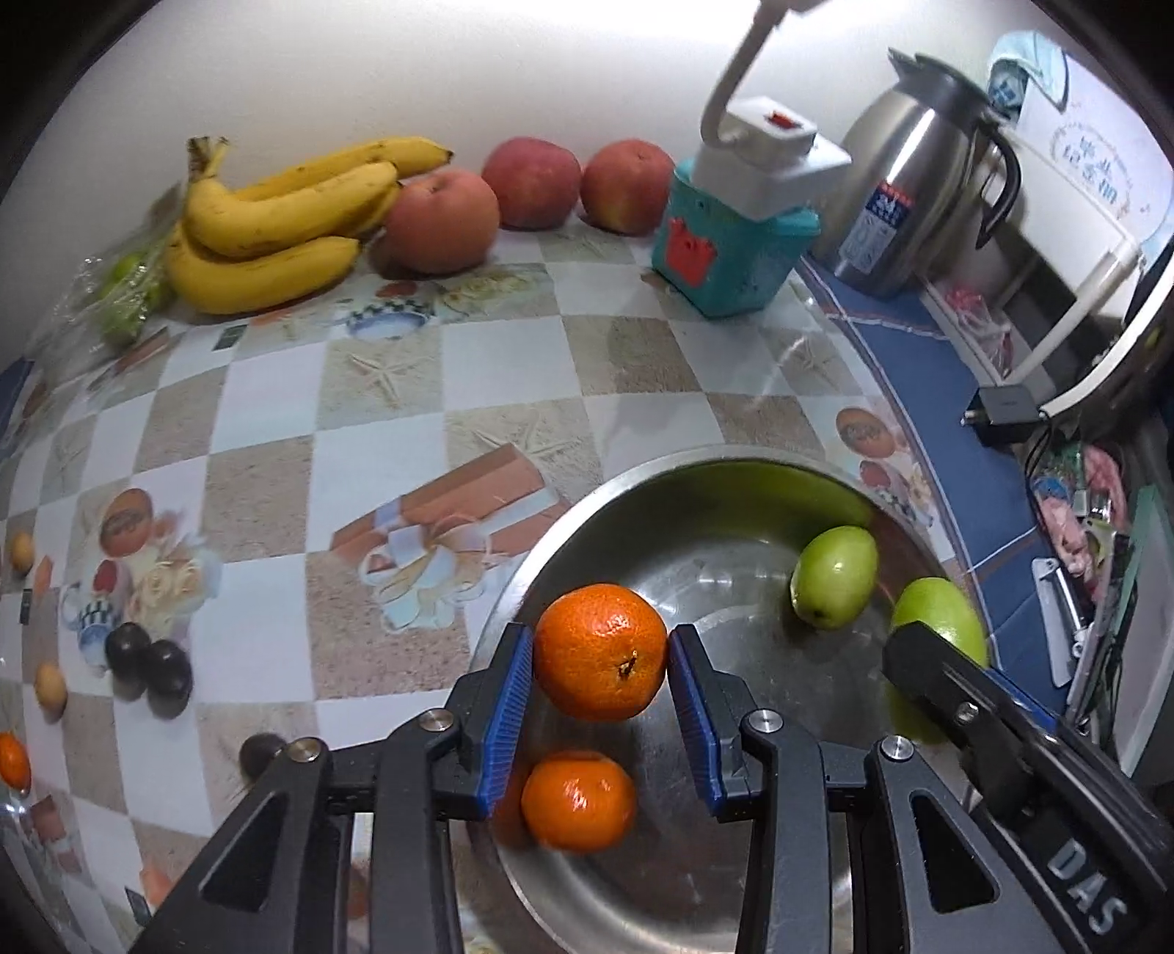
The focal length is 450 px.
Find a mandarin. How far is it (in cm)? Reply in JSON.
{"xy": [601, 643], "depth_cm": 11.2}
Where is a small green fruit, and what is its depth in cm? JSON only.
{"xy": [833, 577], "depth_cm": 16.3}
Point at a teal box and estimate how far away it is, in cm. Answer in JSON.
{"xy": [727, 263], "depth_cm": 22.6}
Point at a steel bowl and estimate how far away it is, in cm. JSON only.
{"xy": [706, 531], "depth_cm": 19.1}
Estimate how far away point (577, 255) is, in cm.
27.4
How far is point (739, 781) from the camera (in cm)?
6.7
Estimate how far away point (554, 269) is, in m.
0.262
